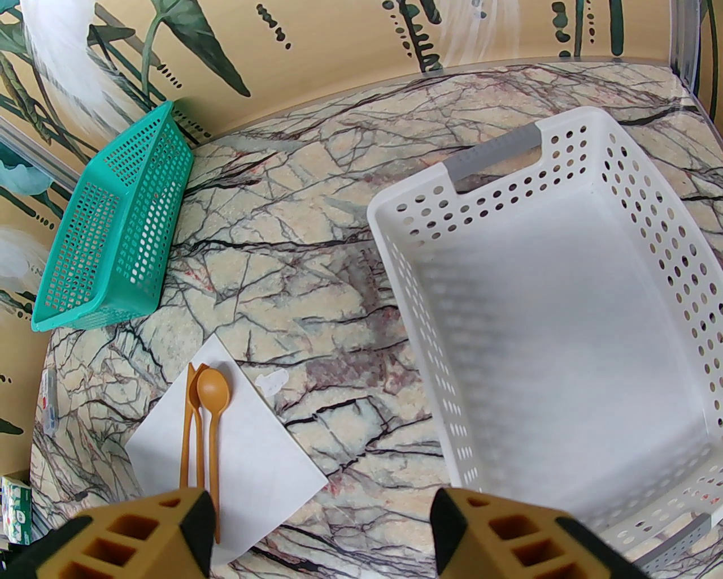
- Looking at this photo, what's the depth of pixel (x=569, y=300)?
- Approximately 9.5 in
- How far into the scene is pixel (x=152, y=257), counting from the camera?
- Approximately 17.5 in
- Let me check the distance from pixel (x=569, y=300) to pixel (x=473, y=498).
- Approximately 9.0 in
